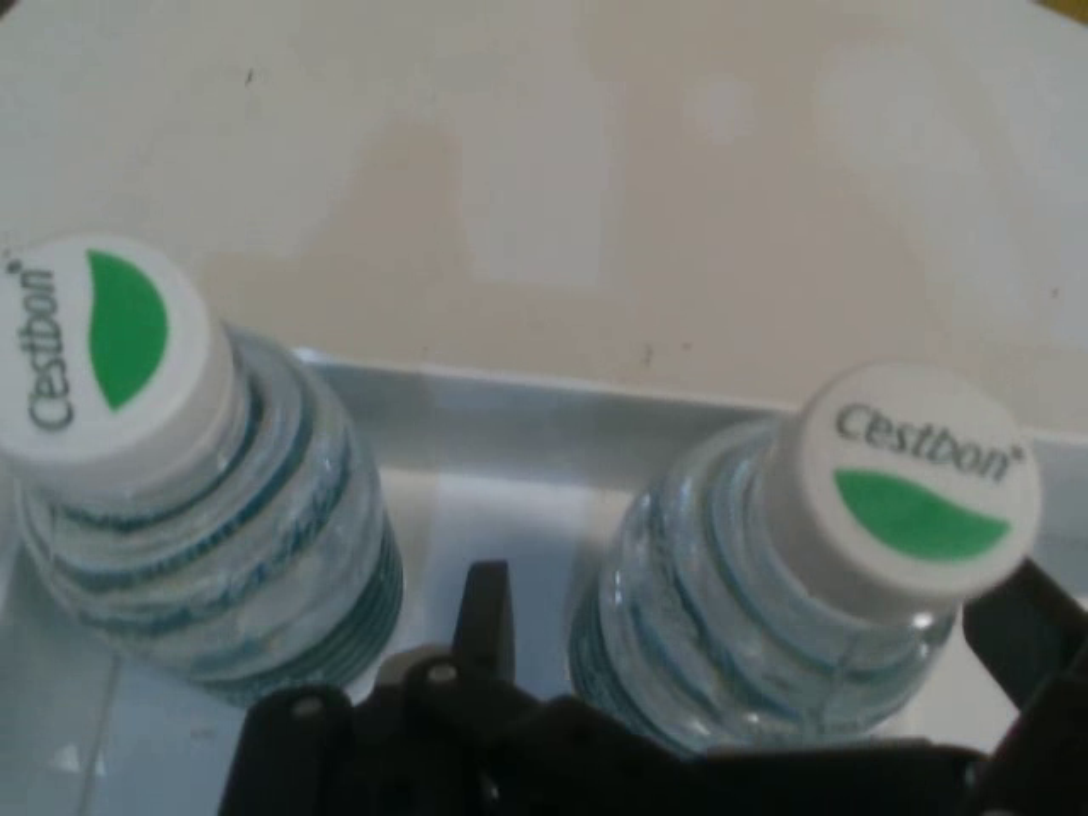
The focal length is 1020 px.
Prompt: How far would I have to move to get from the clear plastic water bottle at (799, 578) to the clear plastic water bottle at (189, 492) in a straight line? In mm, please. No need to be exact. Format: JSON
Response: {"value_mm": 84}

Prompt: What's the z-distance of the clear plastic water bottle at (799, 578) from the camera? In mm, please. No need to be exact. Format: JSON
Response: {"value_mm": 139}

